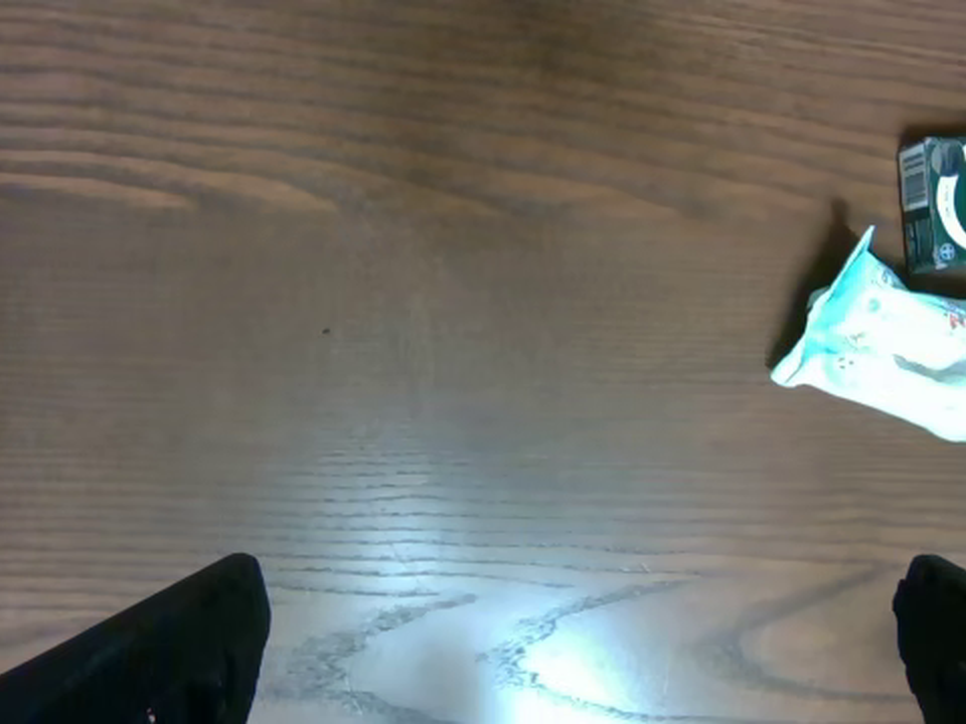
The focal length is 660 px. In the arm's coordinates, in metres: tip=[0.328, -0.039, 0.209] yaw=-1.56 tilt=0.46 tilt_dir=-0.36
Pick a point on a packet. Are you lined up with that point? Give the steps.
Packet: at (904, 350)
Going straight down, the gripper lands at: (492, 421)
Offset right in the image ≈ 0.190 m
Offset up in the image ≈ 0.036 m
Image right, in the arm's axes = (cos(yaw), sin(yaw)) = (cos(-1.56), sin(-1.56)) = (0.011, -1.000)
Image up, in the arm's axes = (-sin(yaw), cos(yaw)) = (1.000, 0.011)
Move = offset right × image right + offset up × image up = 0.190 × (0.011, -1.000) + 0.036 × (1.000, 0.011) = (0.038, -0.190) m
Goal = tip + move = (0.328, -0.039) + (0.038, -0.190) = (0.366, -0.229) m
Distance to move = √(0.038² + (-0.190)²) = 0.194 m
Lined up (within 0.02 m)? 0.194 ≥ 0.02, so no
